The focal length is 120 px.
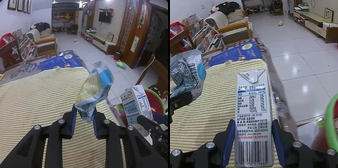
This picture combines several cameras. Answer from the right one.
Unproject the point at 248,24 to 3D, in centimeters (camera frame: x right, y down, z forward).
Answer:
(-9.8, -99.9, 179.7)

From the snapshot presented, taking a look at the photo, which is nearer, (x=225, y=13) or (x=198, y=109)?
(x=198, y=109)

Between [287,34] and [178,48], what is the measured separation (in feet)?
7.596

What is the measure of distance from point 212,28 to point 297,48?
5.013ft

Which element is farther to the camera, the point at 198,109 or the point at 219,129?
the point at 198,109

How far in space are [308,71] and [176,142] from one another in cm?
159.2

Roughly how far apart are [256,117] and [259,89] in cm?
3.2

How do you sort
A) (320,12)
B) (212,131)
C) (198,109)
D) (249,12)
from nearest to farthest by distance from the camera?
(212,131) → (198,109) → (320,12) → (249,12)

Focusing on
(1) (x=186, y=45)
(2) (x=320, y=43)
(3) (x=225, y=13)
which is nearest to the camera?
(1) (x=186, y=45)

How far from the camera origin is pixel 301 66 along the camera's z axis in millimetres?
1564

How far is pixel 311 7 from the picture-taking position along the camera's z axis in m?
2.488

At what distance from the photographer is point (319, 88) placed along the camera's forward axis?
4.046 ft

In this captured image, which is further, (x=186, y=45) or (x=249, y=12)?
(x=249, y=12)

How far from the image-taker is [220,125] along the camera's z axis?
1.022ft

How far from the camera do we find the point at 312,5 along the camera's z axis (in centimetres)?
244.1

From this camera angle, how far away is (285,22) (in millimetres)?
3271

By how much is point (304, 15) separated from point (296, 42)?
3.720 ft

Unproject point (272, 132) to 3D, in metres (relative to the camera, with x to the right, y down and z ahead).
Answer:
(0.017, 0.045, 0.102)

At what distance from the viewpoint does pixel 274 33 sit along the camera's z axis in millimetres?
2649

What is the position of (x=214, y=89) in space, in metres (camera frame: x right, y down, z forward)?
(-0.150, 0.018, 0.429)

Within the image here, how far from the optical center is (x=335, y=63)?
1483 millimetres

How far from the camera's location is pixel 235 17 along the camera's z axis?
2.861 metres

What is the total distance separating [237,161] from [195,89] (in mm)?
117
